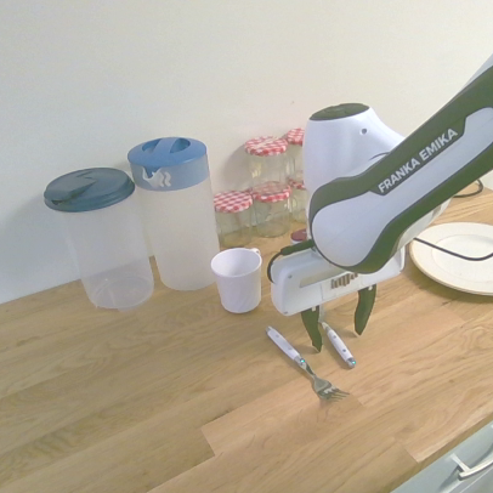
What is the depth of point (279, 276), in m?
0.604
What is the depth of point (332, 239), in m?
0.454
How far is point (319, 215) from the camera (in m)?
0.456
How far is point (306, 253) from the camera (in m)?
0.612
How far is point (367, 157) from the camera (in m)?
0.520
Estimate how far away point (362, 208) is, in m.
0.426
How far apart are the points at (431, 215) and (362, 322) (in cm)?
27.7
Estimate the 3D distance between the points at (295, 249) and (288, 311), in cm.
8.7
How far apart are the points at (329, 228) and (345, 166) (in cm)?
11.1
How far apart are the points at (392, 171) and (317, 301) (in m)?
0.282
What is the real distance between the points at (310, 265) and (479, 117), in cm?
30.4
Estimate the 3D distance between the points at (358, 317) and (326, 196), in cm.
32.7
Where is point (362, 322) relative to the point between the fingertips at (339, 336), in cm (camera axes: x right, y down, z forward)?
3.6, -2.3, 0.0
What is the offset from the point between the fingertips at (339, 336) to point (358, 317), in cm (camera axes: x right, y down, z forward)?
3.1, -3.0, 0.7
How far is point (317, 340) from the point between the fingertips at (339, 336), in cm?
5.0
